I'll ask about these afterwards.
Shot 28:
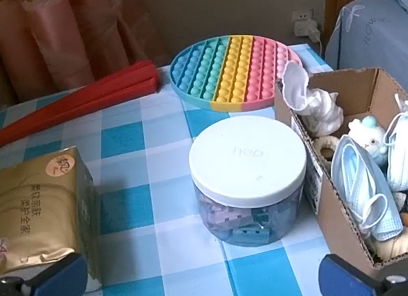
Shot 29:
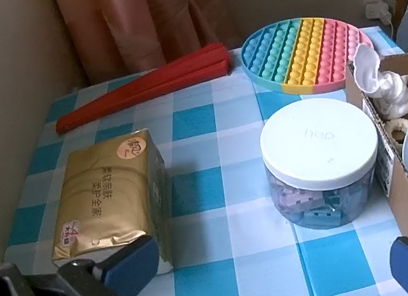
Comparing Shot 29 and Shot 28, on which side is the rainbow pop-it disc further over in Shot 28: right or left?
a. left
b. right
a

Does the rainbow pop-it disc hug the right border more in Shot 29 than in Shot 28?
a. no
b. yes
b

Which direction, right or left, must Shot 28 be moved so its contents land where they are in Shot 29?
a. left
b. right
b

